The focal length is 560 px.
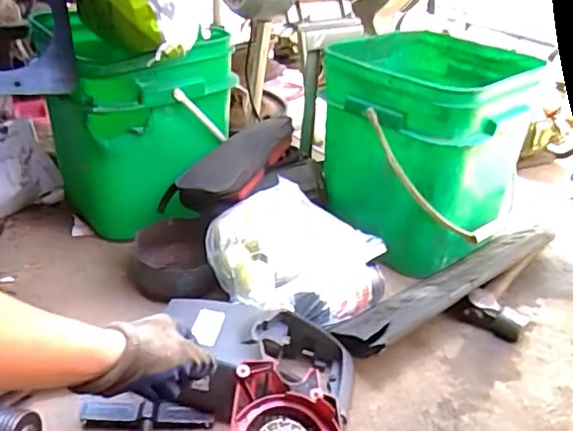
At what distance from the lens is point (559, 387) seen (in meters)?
0.693

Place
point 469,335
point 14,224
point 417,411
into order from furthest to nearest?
point 14,224, point 469,335, point 417,411

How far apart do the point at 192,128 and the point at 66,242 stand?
0.958 ft

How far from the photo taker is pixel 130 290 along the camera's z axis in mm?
838

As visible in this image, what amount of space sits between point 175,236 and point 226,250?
0.147m

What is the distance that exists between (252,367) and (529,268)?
50.3 centimetres

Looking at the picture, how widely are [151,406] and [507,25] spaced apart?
1365 millimetres

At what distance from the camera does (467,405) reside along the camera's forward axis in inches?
26.50

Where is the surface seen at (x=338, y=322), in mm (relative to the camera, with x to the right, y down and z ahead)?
(69, 142, 741)

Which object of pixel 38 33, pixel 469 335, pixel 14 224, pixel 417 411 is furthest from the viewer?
pixel 14 224

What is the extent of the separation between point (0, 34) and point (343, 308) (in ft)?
2.414

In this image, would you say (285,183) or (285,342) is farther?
(285,183)

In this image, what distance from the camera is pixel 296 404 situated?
1.944 ft

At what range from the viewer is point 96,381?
427 mm

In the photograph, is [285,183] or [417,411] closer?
[417,411]

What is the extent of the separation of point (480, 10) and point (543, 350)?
1001 mm

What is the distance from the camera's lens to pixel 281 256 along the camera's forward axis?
0.735 metres

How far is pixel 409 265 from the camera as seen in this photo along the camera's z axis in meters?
0.864

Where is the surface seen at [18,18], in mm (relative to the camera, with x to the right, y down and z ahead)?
(-444, -326, 926)

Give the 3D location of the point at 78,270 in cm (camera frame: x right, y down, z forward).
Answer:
(-32.3, 8.5, 87.0)

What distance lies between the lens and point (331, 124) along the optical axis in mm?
843

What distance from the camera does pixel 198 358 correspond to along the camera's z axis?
499 mm

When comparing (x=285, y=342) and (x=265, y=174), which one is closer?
(x=285, y=342)
